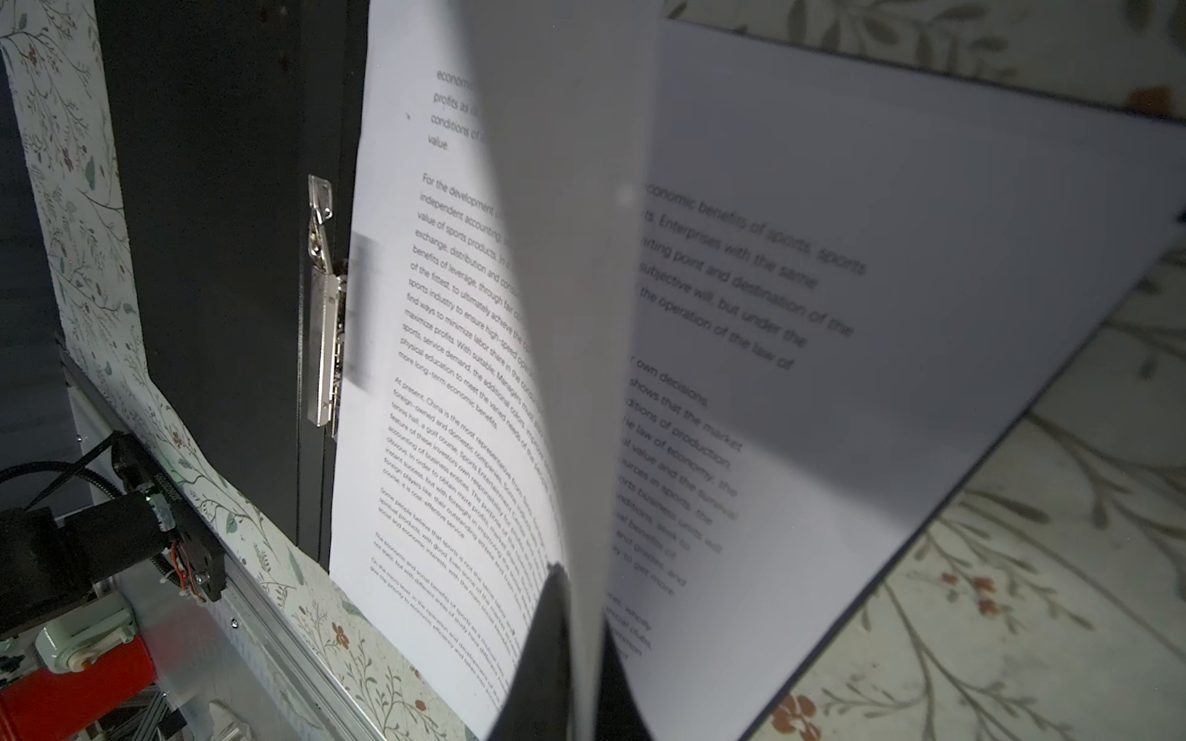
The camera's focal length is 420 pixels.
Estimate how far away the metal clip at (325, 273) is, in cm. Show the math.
Physical size ~ 9.7 cm
Edges: (325, 424), (326, 180)
Size in the image = sqrt((326 - 325)**2 + (424 - 180)**2) = 244 px
Depth = focal length * physical size / size in the image = 420 * 9.7 / 244 = 16.7 cm
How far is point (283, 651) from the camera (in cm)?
35.5
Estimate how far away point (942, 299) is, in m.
0.09
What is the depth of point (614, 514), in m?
0.15
